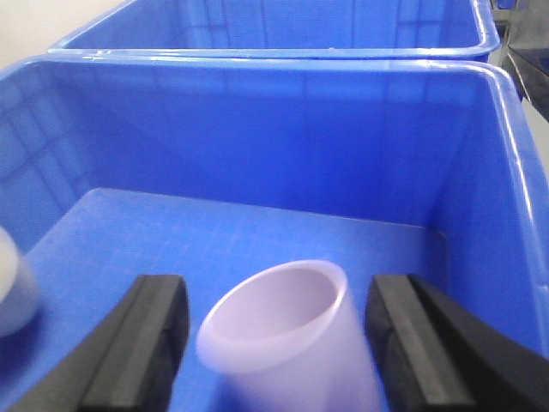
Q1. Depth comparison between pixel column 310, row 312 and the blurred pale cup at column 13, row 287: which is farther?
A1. The blurred pale cup at column 13, row 287.

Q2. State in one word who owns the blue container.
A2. Unknown

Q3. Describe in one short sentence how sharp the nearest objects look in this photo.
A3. The nearest objects look soft and blurred.

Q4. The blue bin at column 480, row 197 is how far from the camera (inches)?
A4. 10.5 inches.

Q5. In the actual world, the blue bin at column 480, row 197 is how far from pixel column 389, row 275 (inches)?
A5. 7.4 inches.

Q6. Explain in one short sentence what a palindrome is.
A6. A palindrome is a word or phrase that reads the same forwards and backwards, such as "level".

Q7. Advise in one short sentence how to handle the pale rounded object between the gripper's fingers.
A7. Close the fingers gently around its sides and avoid squeezing too hard, in case it's fragile.

